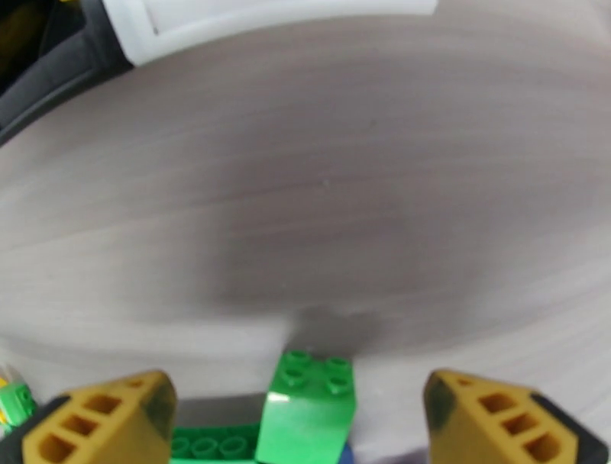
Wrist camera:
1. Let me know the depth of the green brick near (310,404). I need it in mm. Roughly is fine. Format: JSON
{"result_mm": 96}
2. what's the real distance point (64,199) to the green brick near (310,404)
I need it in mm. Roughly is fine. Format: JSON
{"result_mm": 158}
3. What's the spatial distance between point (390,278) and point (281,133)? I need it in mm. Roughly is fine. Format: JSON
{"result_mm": 71}
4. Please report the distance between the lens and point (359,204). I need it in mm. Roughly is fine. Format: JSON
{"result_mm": 121}
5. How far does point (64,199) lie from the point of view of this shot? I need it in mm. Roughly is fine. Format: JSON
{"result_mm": 135}
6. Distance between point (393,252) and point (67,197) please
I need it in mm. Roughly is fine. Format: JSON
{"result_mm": 165}
